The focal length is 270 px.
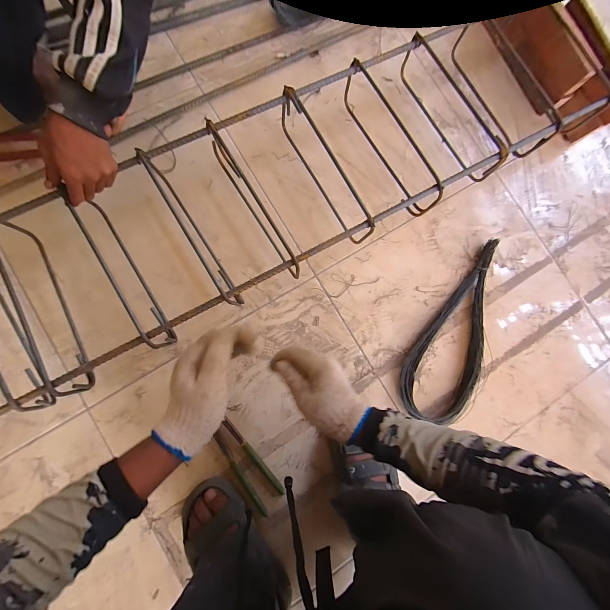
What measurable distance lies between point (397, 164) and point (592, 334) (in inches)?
23.50

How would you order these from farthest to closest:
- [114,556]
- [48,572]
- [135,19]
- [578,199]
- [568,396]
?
[578,199] → [568,396] → [114,556] → [135,19] → [48,572]

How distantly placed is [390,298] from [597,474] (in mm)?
570

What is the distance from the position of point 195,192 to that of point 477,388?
28.46 inches

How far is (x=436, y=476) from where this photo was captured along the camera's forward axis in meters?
0.290

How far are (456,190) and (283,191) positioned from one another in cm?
39.8

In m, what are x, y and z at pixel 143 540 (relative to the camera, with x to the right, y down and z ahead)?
(-0.289, 0.422, 0.482)

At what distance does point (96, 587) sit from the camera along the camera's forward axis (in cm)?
46.7

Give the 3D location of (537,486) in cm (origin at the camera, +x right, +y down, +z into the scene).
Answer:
(21.5, 16.8, 24.9)

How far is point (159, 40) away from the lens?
0.620m

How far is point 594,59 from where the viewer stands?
568 mm

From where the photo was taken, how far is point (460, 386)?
563 millimetres

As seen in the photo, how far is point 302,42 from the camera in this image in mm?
638

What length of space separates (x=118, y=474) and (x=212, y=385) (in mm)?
117

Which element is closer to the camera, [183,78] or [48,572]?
[48,572]

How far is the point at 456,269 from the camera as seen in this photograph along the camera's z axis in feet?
1.959

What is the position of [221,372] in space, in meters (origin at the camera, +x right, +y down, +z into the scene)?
(-0.093, 0.076, 0.299)

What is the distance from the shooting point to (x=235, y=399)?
53.0 cm

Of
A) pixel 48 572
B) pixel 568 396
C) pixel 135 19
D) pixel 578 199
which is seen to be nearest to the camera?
pixel 48 572

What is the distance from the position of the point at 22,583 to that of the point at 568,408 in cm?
88.3

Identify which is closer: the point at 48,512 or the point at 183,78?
the point at 48,512

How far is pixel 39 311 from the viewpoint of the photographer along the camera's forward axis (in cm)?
51.8

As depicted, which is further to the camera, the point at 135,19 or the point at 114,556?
the point at 114,556
